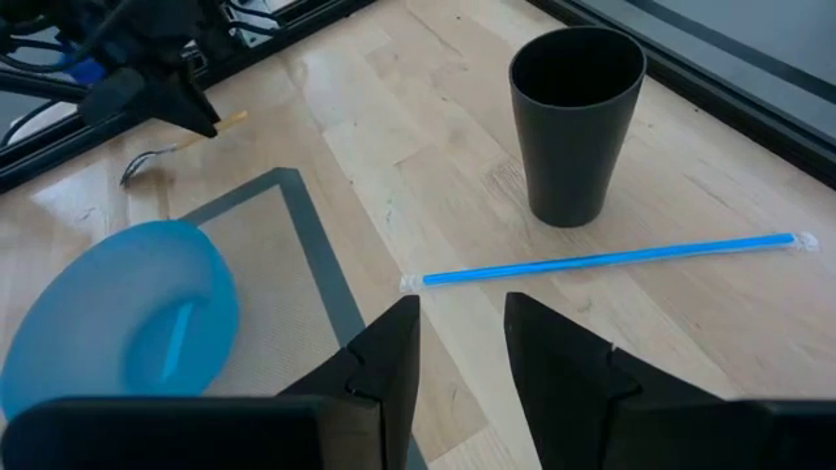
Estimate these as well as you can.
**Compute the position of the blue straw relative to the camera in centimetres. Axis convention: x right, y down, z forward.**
(13.8, 1.8, 31.0)

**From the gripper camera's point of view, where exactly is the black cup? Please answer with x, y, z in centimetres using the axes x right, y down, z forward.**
(8.5, -6.6, 23.3)

